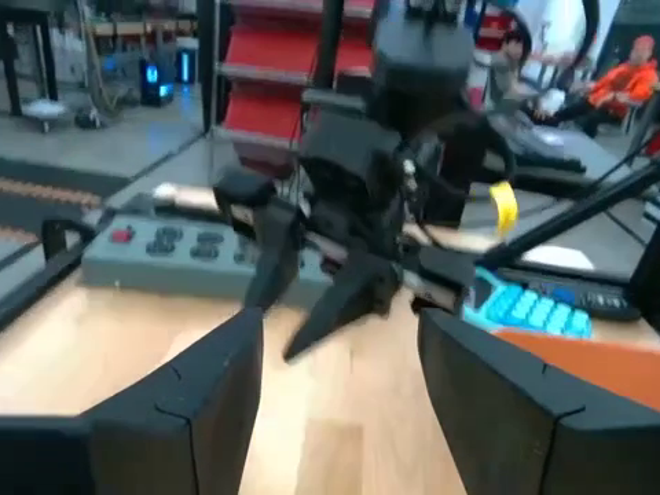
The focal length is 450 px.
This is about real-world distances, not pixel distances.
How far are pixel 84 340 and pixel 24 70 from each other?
4.820m

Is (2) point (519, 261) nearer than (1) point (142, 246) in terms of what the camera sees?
No

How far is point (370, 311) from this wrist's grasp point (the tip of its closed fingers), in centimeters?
18.4

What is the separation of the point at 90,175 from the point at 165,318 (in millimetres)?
2947

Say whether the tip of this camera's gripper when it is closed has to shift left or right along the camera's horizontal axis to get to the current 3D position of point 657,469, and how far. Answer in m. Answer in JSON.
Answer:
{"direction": "right", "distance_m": 0.030}

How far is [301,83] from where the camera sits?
232.6cm

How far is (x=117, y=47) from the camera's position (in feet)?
14.698

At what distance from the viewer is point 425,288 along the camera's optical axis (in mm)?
268

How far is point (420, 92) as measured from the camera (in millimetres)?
271

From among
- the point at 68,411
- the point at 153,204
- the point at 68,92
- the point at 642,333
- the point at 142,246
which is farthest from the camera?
the point at 68,92

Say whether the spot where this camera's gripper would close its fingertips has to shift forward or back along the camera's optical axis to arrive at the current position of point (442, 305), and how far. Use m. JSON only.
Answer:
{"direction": "forward", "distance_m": 0.159}

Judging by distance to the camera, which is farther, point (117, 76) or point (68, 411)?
point (117, 76)

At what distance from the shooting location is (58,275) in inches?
18.93

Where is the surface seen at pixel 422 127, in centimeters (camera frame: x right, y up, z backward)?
(5.8, 7.6, -28.7)

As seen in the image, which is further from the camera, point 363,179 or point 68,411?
point 68,411

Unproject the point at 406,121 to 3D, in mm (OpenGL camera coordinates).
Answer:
(48, 80, -286)

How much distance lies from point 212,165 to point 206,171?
0.532 meters

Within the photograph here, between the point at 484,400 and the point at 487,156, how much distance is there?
102.9cm

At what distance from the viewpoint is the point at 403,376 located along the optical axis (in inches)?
17.34

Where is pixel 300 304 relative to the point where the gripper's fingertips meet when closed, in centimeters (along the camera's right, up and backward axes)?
(-3.8, -4.6, -40.2)

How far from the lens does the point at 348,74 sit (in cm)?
103.4

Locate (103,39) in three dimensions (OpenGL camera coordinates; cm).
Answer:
(-223.7, 206.0, -426.3)

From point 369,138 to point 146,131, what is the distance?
4.284 meters

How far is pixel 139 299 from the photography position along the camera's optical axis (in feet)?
1.583

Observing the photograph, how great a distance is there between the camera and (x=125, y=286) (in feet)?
1.606

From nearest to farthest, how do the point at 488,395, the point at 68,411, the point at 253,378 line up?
the point at 488,395 → the point at 253,378 → the point at 68,411

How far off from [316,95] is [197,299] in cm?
68.7
